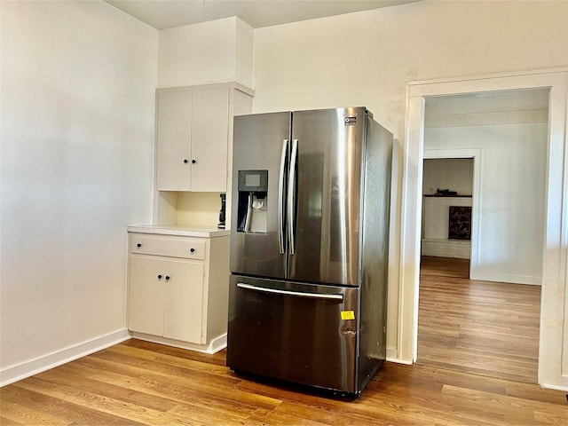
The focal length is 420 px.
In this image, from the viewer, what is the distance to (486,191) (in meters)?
6.77

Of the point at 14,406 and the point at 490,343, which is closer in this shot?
the point at 14,406

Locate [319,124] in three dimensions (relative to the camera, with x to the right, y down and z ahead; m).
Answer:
(0.21, -0.53, 2.52)

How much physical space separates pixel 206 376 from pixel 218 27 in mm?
2697

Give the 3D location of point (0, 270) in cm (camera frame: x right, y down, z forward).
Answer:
(-171, 35, 256)

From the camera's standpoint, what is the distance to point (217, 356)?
3178 mm

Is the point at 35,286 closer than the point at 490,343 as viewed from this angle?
Yes

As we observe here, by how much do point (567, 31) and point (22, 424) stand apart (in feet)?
12.7

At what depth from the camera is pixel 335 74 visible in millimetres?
3330

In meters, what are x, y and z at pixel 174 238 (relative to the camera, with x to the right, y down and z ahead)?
(-0.85, 0.20, 3.28)

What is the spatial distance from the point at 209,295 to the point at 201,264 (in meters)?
0.25

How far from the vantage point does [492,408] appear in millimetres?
2420

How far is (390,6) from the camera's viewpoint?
3119 millimetres

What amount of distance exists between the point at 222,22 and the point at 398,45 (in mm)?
1428

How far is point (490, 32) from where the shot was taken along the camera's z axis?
2.86m

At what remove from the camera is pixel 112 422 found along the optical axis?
219cm

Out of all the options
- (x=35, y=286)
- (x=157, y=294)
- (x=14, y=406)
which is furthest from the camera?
(x=157, y=294)

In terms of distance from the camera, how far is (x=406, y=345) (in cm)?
310

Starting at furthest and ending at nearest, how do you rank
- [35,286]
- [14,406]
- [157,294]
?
1. [157,294]
2. [35,286]
3. [14,406]

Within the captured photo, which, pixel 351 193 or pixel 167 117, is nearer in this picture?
pixel 351 193

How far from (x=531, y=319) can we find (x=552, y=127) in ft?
8.46

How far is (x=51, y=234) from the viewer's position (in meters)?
2.86

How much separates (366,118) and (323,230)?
0.70m
